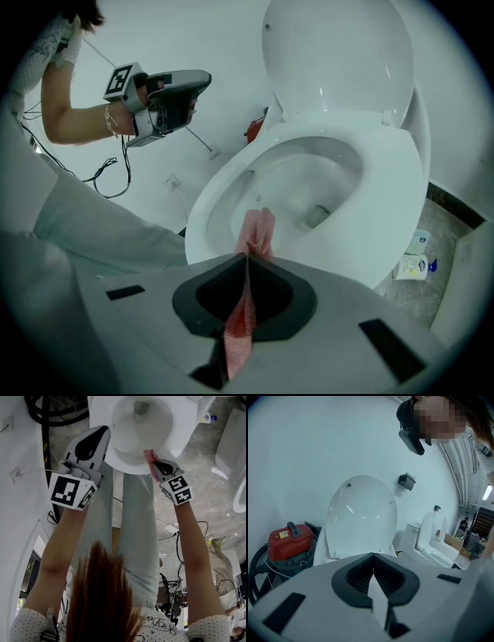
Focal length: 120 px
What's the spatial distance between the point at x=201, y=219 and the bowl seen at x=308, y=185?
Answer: Around 32.7 cm
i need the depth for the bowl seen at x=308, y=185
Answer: Around 34.8 cm
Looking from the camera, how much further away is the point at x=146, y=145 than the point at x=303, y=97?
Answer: Around 30.2 cm
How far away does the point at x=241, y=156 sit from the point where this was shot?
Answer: Around 30.9 cm
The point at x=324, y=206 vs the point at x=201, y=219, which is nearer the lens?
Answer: The point at x=201, y=219
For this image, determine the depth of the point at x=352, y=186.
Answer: Around 22.3 cm
